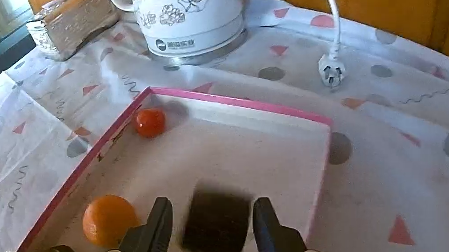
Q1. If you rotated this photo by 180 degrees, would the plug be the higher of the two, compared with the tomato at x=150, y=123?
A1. No.

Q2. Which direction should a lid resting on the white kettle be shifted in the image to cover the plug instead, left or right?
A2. Right.

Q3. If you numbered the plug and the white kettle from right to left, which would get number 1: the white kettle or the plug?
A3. The plug.

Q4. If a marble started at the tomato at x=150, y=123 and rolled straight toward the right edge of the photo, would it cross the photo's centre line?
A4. Yes.

